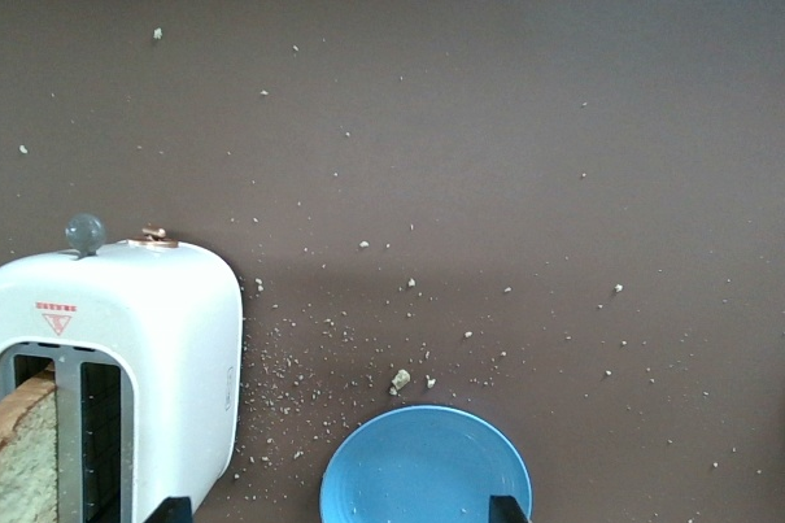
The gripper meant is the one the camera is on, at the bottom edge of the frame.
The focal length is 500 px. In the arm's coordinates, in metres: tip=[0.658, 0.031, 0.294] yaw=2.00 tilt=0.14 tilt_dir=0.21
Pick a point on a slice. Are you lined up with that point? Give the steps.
Slice: at (7, 486)
Spot straight below the gripper: (372, 312)
Error right in the image ≈ -0.194 m
Error up in the image ≈ -0.051 m
Image right, in the arm's axes = (cos(yaw), sin(yaw)) = (cos(2.00), sin(2.00)) = (-0.416, 0.909)
Image up, in the arm's axes = (-sin(yaw), cos(yaw)) = (-0.909, -0.416)
Move = error right · image right + error up · image up = -0.194 · (-0.416, 0.909) + (-0.051) · (-0.909, -0.416) = (0.127, -0.155) m
Goal = tip + move = (0.658, 0.031) + (0.127, -0.155) = (0.785, -0.124) m
Distance to move = √(0.127² + (-0.155)²) = 0.200 m
Lined up (within 0.02 m)? 0.200 ≥ 0.02, so no
